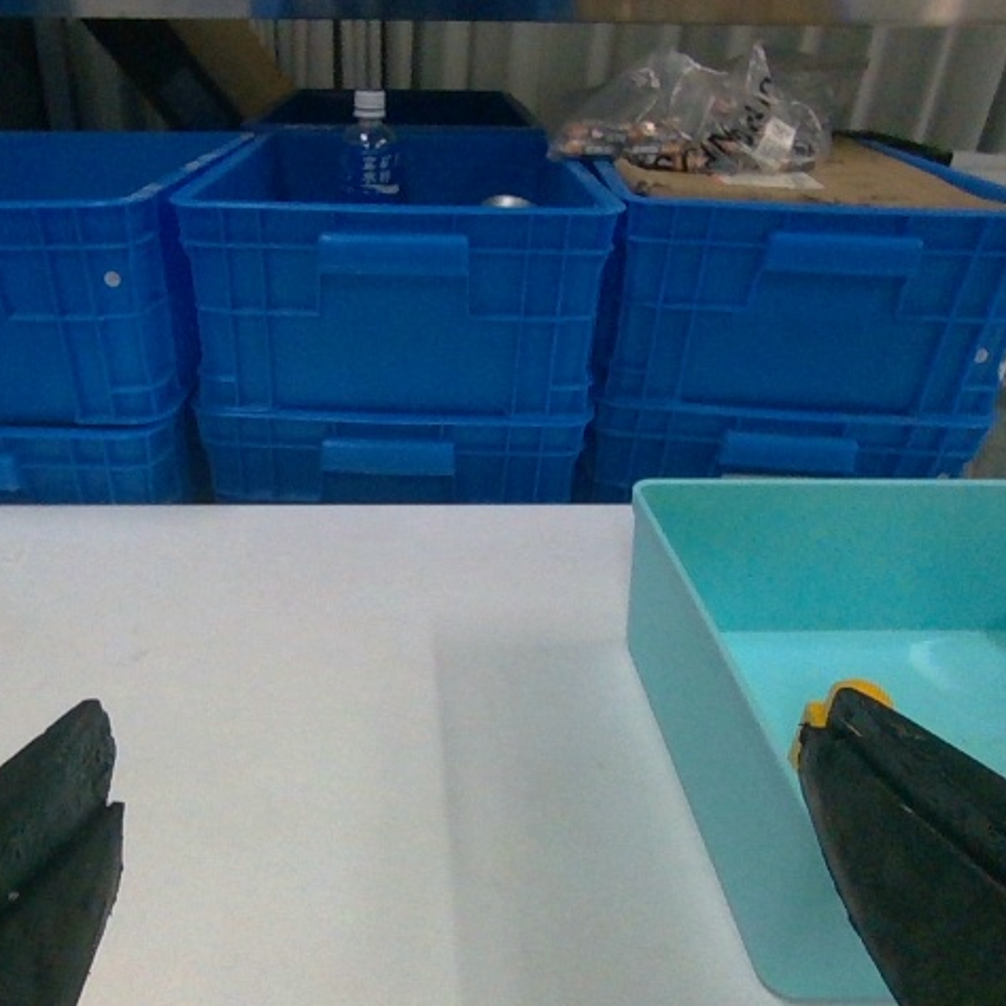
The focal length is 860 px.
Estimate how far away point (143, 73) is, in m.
1.321
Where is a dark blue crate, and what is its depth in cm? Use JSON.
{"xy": [270, 455], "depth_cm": 68.1}
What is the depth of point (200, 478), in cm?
72.9
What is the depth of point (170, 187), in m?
0.604
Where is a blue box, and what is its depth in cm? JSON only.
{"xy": [784, 306], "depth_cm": 63.9}
